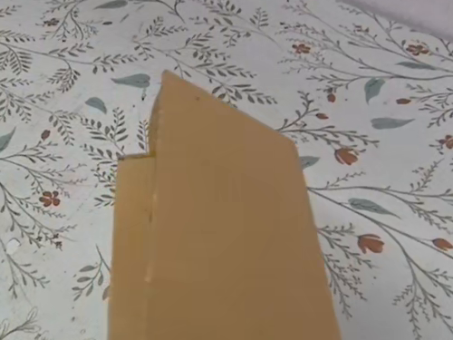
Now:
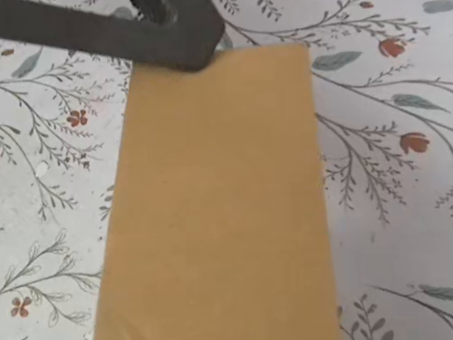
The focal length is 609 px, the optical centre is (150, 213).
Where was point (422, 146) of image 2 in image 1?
[378, 247]
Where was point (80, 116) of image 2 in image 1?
[52, 197]
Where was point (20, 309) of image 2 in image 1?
out of view
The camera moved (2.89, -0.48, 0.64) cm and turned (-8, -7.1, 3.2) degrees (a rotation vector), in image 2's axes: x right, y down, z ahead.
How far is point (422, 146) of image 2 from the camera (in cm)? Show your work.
Match in image 1: (378, 247)
Lens distortion: small, but non-square pixels can throw off triangulation
Depth by eye: about 33.4 cm
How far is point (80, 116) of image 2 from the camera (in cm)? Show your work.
Match in image 1: (52, 197)
Lens distortion: small, but non-square pixels can throw off triangulation
Depth by eye: about 39.2 cm
